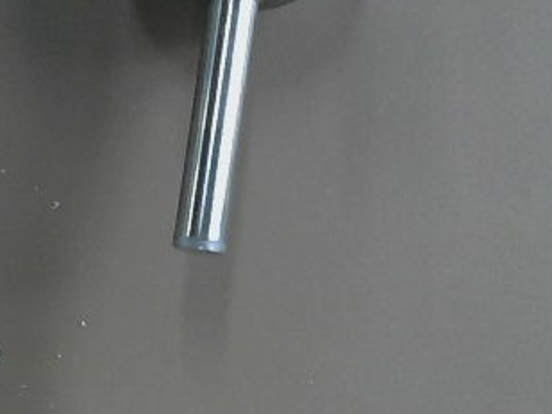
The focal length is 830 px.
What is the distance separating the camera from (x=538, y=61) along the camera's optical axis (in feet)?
1.18

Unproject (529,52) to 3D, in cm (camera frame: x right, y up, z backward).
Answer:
(10.5, 6.5, -36.0)

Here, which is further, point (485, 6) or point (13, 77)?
point (485, 6)

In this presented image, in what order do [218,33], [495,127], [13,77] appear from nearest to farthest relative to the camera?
1. [218,33]
2. [13,77]
3. [495,127]

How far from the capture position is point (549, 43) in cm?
36.1

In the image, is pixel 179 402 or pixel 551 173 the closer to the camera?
pixel 179 402

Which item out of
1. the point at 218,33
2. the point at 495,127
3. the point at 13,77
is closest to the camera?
the point at 218,33

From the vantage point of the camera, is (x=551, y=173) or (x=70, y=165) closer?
(x=70, y=165)

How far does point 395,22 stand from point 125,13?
112 millimetres

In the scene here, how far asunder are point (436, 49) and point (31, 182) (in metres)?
0.18

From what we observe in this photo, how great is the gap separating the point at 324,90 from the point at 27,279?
14.6 centimetres

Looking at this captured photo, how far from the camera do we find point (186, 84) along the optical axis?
34.2cm

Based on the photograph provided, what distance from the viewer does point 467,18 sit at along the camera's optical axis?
1.170ft

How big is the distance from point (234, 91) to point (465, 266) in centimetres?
12.8

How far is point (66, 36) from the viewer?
13.24 inches

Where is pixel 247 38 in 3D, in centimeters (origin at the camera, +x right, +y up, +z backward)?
(-1.1, 6.1, -30.0)

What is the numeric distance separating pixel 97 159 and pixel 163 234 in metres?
0.04

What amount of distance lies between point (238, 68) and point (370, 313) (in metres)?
0.12

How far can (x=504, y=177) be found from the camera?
14.04 inches

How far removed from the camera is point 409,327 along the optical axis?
349 millimetres

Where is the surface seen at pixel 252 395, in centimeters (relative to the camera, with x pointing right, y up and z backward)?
(-1.0, -7.8, -34.1)

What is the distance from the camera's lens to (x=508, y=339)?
354mm

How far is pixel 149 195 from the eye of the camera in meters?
0.34
